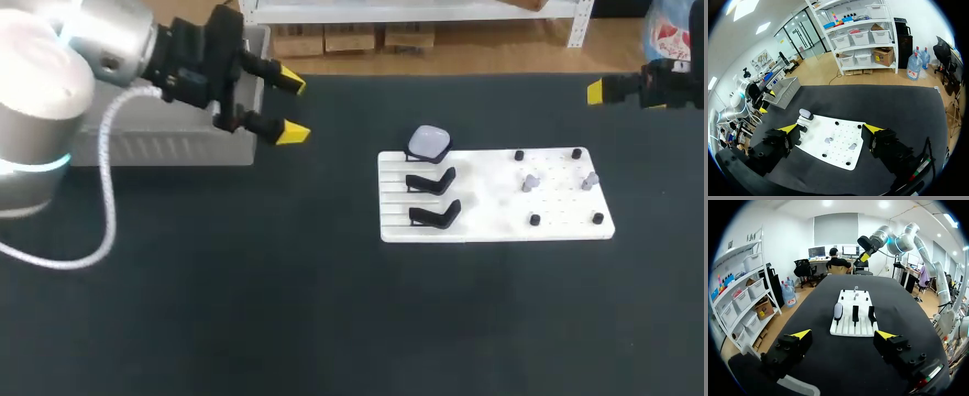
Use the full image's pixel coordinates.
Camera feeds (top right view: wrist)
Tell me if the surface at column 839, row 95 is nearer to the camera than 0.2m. no
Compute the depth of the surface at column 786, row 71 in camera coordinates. It's roughly 3.435m from the lens.
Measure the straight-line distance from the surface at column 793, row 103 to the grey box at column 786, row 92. ~0.089m
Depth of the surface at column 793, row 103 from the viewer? Maybe 0.490m.
